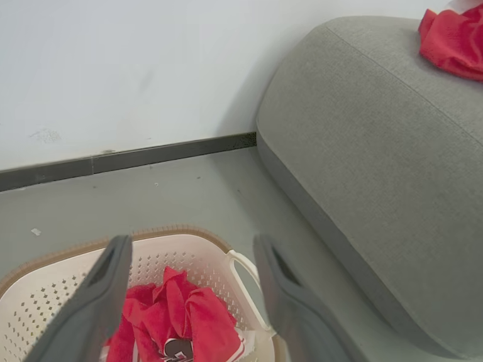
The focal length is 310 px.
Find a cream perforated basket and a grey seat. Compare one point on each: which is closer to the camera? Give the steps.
Cream perforated basket: pixel (36, 298), depth ≈ 36.5 cm
Grey seat: pixel (414, 172), depth ≈ 40.4 cm
Comparison: 36.5 < 40.4
Closer to the camera: cream perforated basket
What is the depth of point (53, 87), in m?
0.475
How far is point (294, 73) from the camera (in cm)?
55.0
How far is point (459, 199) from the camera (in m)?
0.366
